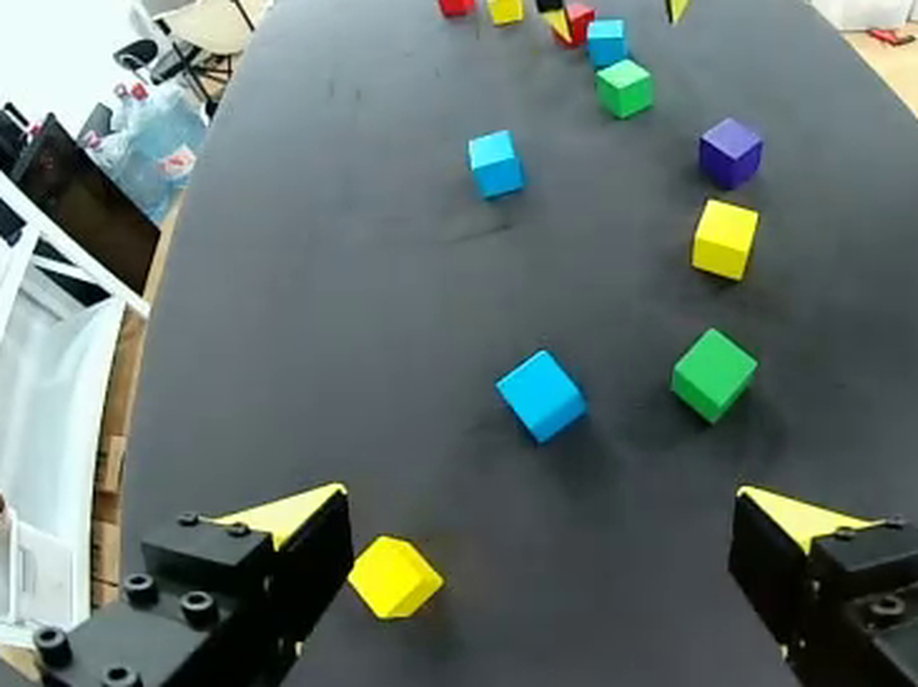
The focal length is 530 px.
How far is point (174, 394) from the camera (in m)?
0.339
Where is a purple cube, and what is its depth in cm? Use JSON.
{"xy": [728, 151], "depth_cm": 30.8}
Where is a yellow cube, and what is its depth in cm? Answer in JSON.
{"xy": [723, 241], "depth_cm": 27.7}
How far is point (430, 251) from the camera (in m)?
0.353
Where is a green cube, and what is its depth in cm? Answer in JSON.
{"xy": [711, 372], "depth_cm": 24.3}
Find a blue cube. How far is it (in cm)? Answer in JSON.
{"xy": [545, 397], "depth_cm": 25.4}
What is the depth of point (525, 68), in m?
0.441
